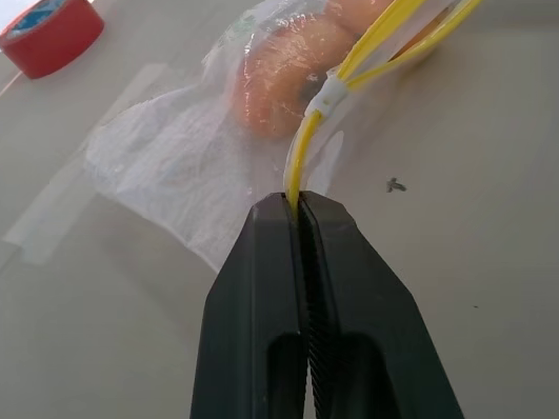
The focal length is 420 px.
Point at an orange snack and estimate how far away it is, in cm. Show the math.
Location: (283, 73)
Endpoints: (248, 127), (324, 14)
Size in the image = sqrt((324 - 248)^2 + (127 - 14)^2) = 136 px
True size: about 6.6 cm
Depth = focal length * true size / size in the image = 420 * 6.6 / 136 = 20.4 cm
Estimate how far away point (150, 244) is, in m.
0.201
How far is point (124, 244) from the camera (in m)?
0.211
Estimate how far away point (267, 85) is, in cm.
19.4
